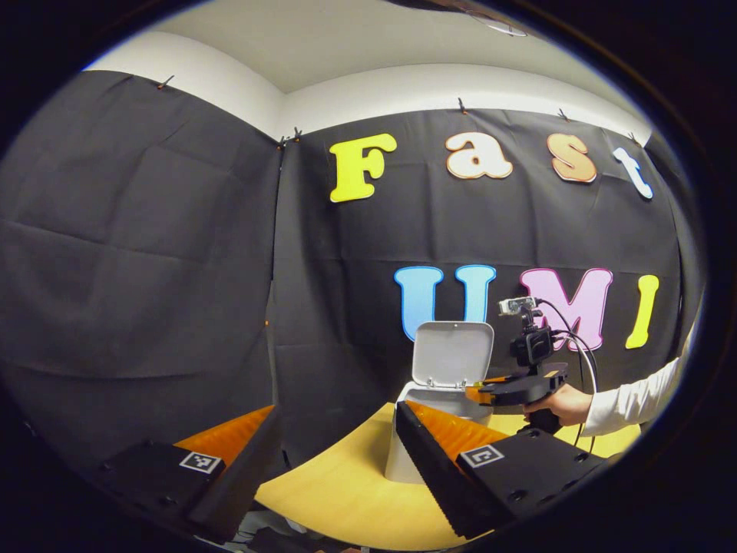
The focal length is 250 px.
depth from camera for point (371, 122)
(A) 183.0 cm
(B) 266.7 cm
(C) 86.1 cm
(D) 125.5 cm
(C)
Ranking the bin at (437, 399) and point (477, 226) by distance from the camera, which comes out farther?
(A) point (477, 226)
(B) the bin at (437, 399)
(A)
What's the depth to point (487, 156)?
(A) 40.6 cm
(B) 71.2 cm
(B)
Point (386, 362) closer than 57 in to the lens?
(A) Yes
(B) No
(A)
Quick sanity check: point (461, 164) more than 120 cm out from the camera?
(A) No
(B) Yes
(A)
